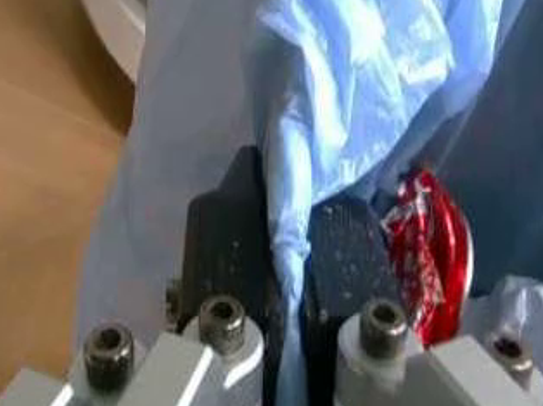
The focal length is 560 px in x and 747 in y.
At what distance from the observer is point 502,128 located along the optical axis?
0.240 meters

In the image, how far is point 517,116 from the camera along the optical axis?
0.236 meters

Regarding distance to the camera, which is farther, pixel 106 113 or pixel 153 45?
pixel 106 113

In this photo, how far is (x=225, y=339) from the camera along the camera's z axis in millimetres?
88

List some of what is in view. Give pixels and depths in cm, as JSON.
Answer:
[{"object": "light-blue bag liner", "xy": [367, 23], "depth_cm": 11.9}]

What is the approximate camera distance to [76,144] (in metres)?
0.490

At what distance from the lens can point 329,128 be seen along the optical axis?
0.114 m

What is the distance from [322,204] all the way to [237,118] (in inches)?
1.05

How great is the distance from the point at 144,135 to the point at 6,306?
315 mm

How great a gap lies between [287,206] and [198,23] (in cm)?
5.0

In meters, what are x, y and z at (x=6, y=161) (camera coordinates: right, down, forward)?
(-0.226, -0.026, 0.457)

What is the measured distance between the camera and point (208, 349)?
8.1cm

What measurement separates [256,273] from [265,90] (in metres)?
0.030

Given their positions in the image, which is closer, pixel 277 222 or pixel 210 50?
pixel 277 222

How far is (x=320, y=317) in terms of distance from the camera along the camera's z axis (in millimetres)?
96

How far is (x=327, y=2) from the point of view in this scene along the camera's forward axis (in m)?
0.112

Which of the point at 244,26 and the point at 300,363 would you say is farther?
the point at 244,26

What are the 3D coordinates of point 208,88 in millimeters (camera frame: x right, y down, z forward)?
(-15, -21, 134)
